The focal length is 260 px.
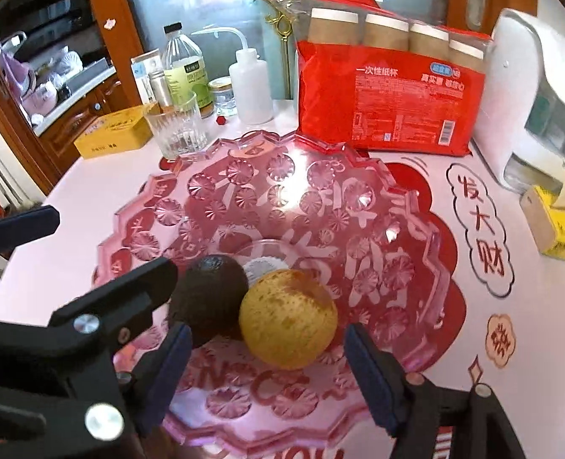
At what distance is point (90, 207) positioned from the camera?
12.75 inches

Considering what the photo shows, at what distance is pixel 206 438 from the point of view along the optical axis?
0.334ft

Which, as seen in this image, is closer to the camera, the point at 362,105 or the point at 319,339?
the point at 319,339

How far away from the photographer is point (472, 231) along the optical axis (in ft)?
0.850

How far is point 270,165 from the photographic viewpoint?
26.7cm

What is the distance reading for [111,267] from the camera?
178 mm

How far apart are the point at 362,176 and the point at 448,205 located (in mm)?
148

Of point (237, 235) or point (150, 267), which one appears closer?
point (150, 267)

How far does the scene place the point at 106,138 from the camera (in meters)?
0.389

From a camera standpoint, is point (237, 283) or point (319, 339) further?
point (237, 283)

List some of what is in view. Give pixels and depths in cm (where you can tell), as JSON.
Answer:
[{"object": "speckled yellow pear", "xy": [288, 317], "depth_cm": 14.4}, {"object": "pink faceted glass bowl", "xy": [309, 186]}, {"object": "dark avocado", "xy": [209, 298], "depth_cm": 17.0}]

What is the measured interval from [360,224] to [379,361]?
168 mm

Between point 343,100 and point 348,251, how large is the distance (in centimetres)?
18.7

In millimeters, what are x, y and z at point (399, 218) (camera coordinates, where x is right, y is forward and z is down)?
(99, 204, -11)

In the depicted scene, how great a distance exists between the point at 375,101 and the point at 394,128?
5.1cm

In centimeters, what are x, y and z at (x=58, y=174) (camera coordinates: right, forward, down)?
(-105.3, 86.8, -30.5)

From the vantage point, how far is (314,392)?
137mm

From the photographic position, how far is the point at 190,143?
35.5 centimetres
